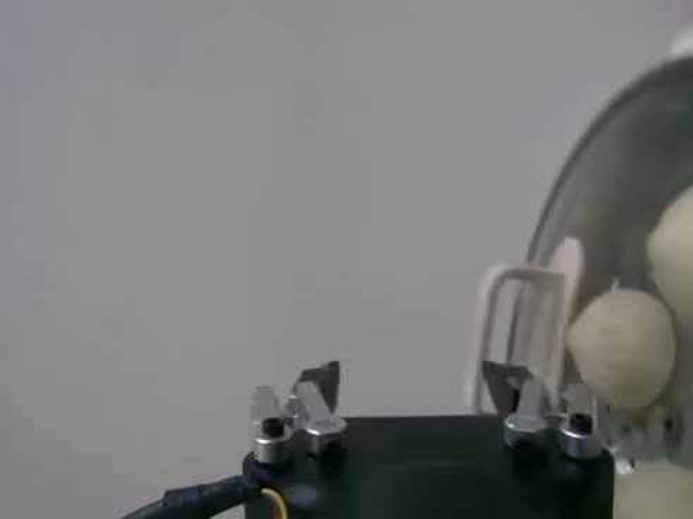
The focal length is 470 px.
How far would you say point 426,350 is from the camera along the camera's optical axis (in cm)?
55.5

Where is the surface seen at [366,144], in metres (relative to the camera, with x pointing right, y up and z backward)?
(0.024, 0.134, -0.543)

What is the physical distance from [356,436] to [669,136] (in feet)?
0.750

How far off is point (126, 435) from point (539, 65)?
0.661 meters

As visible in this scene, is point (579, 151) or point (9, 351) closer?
point (579, 151)

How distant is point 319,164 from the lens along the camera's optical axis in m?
0.547

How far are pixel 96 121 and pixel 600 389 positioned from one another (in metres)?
0.574

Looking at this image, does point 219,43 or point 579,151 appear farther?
point 219,43

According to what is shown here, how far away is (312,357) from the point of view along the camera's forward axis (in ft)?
1.844

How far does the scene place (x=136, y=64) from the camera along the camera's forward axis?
54.6cm

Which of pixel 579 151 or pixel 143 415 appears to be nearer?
pixel 579 151

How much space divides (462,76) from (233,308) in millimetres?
382

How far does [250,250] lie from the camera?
0.557 meters

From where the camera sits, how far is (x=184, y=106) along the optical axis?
54.8 centimetres

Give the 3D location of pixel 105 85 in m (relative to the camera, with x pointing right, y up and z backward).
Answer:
(-0.271, 0.196, -0.548)

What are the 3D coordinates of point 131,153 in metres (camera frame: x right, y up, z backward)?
(-0.244, 0.122, -0.553)

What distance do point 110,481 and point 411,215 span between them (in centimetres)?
48.6

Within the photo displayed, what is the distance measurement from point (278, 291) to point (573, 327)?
0.350 m

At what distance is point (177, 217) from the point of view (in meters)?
0.557

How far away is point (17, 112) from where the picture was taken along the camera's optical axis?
21.75 inches

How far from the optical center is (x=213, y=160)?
0.551 meters
